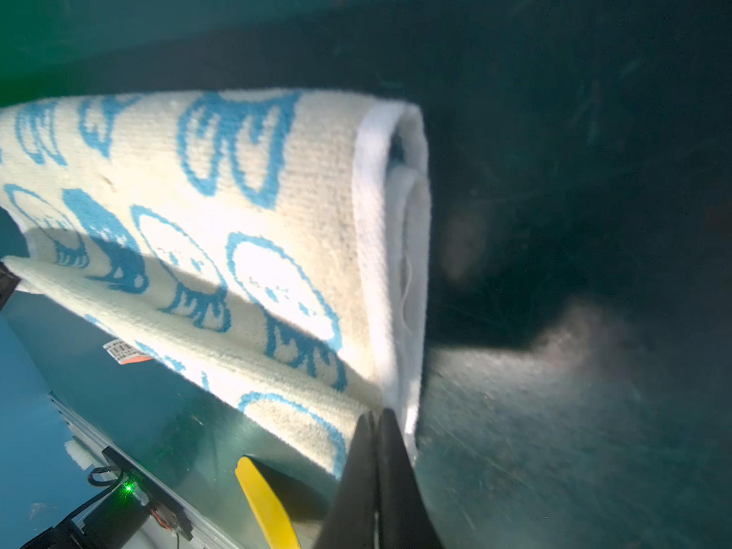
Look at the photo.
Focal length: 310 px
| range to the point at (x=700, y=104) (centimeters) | 5.2 |
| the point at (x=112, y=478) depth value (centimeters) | 50.8 |
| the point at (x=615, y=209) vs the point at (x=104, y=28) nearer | point at (x=615, y=209) |
